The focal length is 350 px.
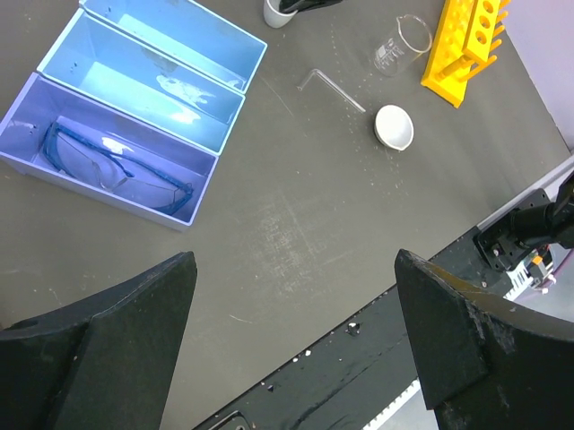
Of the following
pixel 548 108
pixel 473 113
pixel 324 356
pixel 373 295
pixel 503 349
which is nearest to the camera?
pixel 503 349

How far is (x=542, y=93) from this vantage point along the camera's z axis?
2.389ft

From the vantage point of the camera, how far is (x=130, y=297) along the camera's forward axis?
0.308 ft

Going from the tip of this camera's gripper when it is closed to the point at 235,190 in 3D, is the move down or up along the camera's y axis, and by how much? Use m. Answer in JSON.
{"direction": "up", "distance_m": 0.049}

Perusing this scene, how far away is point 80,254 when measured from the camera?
34.4 cm

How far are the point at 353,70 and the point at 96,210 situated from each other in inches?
15.52

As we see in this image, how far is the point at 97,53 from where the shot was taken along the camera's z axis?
365 mm

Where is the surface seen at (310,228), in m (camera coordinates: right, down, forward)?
(0.024, 0.017, 0.442)

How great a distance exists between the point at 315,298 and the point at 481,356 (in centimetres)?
35.3

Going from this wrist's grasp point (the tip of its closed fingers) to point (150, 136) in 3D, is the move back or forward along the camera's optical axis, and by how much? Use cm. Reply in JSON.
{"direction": "forward", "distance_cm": 19.3}

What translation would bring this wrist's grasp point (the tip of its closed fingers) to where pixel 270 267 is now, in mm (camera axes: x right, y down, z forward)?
(-26, 42, 263)

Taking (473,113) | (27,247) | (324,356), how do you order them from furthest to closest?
(473,113) → (324,356) → (27,247)

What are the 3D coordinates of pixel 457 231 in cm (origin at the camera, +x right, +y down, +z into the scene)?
(25.3, 2.4, 53.1)

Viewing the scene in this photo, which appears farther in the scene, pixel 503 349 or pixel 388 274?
pixel 388 274

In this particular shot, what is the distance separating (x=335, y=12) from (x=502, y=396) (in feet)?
1.873

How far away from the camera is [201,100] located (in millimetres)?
393

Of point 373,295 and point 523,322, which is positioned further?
point 373,295

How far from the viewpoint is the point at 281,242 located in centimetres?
42.4

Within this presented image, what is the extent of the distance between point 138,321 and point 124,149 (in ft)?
1.062

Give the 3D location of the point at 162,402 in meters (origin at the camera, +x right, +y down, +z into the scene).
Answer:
(-0.043, 0.062, 0.115)

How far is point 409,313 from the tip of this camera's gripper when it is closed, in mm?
50

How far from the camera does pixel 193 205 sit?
388 mm

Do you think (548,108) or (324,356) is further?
(548,108)

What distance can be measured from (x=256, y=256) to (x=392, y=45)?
349 mm

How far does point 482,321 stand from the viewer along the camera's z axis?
0.079 m

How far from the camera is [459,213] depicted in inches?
21.23

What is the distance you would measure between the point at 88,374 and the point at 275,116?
1.357 feet
